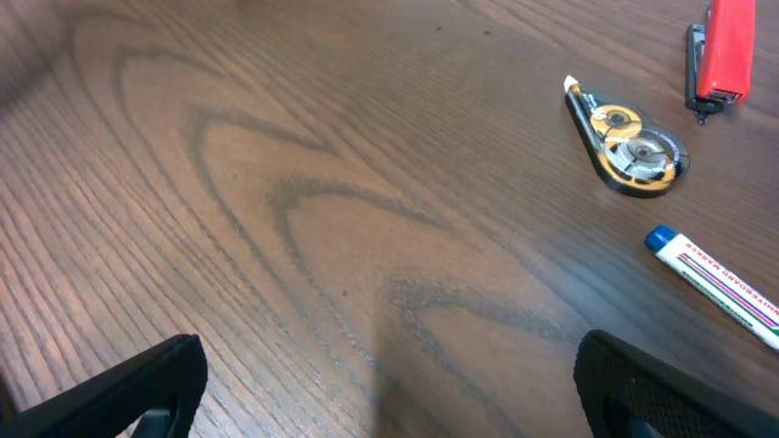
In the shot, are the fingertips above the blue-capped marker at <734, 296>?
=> No.
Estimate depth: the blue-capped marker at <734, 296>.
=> It's 18 centimetres away.
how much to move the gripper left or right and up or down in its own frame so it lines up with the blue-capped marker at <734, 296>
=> The gripper should go 16 centimetres right and 4 centimetres down.
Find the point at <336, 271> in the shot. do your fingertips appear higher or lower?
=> The fingertips are lower in the shot.
